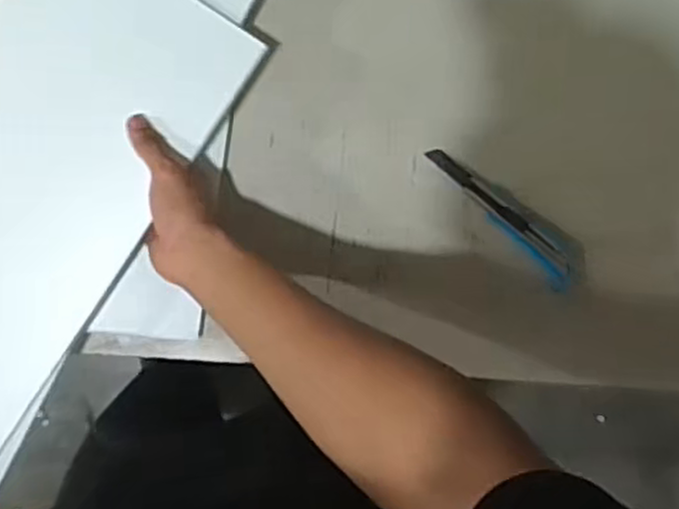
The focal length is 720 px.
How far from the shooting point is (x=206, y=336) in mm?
721

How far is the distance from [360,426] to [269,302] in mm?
120

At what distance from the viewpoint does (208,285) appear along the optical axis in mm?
590

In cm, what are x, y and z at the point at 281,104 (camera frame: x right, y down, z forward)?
(-5.9, -15.7, 73.2)

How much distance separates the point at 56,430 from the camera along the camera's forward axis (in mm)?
951

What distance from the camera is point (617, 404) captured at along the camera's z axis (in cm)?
160.5

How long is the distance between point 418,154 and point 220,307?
0.29 meters

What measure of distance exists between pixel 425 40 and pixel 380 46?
0.174 ft

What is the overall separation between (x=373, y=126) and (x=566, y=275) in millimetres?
260

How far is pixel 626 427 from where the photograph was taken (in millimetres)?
1615

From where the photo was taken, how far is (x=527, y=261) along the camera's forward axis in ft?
2.51

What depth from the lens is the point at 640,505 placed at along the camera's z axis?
5.542 ft

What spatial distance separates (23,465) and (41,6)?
58.5 centimetres

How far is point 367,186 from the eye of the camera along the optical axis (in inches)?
29.55

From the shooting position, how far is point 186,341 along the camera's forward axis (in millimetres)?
725

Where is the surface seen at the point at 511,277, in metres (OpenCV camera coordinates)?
(0.189, 0.023, 0.777)

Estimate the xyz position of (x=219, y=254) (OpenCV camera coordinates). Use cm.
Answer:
(-9.5, -0.2, 57.9)

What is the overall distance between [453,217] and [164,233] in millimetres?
308
